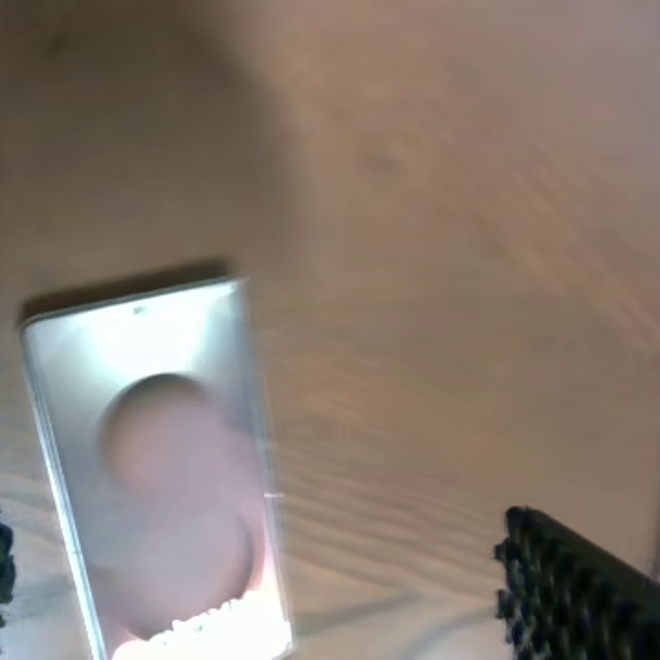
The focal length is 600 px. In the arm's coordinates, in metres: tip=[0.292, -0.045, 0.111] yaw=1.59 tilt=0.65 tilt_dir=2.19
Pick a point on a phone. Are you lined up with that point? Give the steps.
Phone: at (151, 420)
Going straight down, the gripper lands at: (71, 398)
Gap right in the picture: about 0.027 m
Gap up in the picture: about -0.011 m
Picture right, in the arm's axes = (cos(yaw), sin(yaw)) = (cos(1.59), sin(1.59)) = (-0.019, 1.000)
Picture up, in the arm's axes = (-sin(yaw), cos(yaw)) = (-1.000, -0.019)
Move = gap right * picture right + gap up * picture up = 0.027 * (-0.019, 1.000) + (-0.011) * (-1.000, -0.019) = (0.010, 0.027) m
Goal = tip + move = (0.292, -0.045) + (0.010, 0.027) = (0.302, -0.018) m
Length of the move = sqrt(0.010^2 + 0.027^2) = 0.029 m
Lined up (within 0.02 m)? 0.029 >= 0.02, so no
